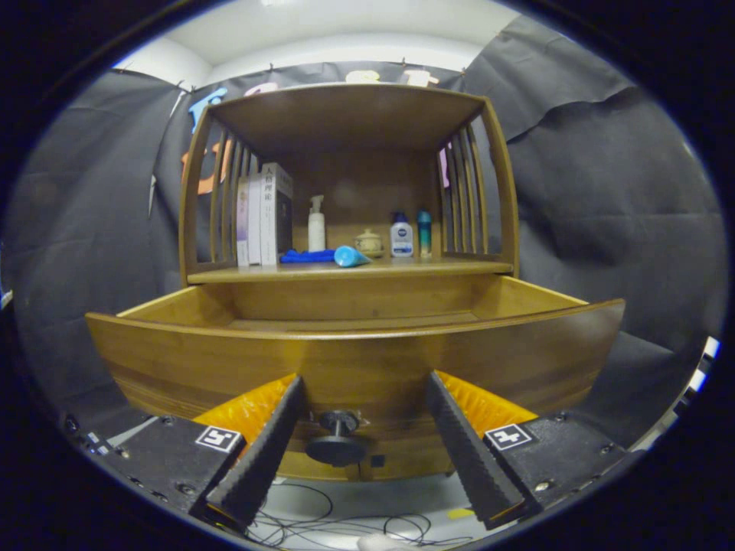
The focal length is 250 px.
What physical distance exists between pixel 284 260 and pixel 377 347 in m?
0.440

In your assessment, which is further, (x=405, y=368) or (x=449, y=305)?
(x=449, y=305)

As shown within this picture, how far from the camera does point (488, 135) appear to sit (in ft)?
1.118

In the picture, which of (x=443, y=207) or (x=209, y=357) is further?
(x=443, y=207)

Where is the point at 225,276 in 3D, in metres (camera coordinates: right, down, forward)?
(-0.211, 0.001, 0.324)

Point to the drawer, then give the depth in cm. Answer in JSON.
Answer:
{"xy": [353, 360], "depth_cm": 14.0}

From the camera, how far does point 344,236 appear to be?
66.3cm

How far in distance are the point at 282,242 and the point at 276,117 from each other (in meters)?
0.343

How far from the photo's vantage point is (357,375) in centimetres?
14.2

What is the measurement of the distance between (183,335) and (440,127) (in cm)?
63.7

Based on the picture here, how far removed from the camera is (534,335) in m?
0.143

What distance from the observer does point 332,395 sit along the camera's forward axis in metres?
0.143

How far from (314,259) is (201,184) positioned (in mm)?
843

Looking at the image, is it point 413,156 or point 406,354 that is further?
point 413,156

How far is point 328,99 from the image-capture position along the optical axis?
1.108ft

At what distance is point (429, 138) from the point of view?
1.773 feet

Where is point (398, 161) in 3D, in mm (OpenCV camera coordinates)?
(91, -388, 652)

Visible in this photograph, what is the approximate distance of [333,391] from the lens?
0.143 meters

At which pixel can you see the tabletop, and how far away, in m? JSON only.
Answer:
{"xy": [349, 268], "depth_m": 0.351}
